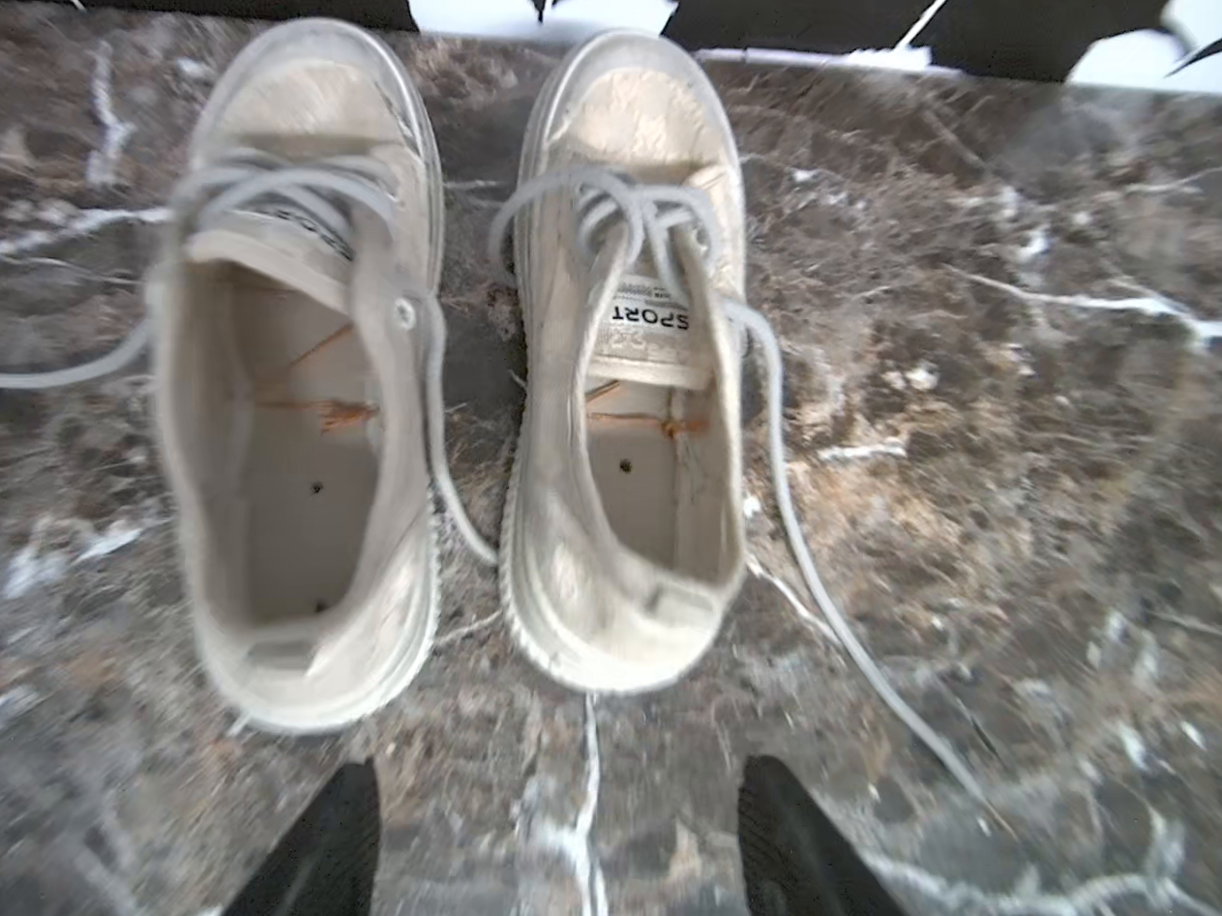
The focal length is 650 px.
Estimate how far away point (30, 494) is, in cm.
24.0
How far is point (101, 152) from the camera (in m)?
0.28
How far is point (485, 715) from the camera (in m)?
0.24
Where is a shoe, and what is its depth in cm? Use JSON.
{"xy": [290, 352], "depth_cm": 24.5}
